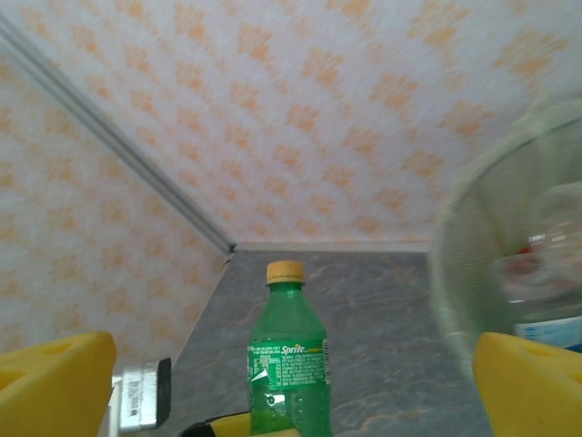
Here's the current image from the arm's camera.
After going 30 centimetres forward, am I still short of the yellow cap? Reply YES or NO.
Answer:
NO
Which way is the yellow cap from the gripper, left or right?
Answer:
Left
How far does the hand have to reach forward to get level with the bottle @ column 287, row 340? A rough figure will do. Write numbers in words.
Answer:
Twelve centimetres
